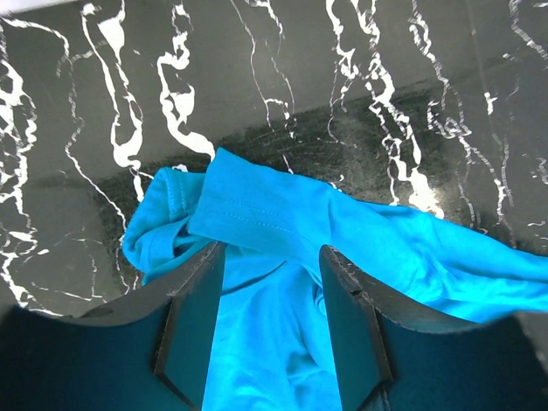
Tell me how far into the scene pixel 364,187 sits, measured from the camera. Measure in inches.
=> 9.6
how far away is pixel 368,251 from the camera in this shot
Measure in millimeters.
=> 222
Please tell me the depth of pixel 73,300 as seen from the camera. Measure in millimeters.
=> 227
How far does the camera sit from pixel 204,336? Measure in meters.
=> 0.114
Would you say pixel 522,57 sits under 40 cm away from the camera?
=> yes
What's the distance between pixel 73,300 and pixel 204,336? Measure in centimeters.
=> 16.0
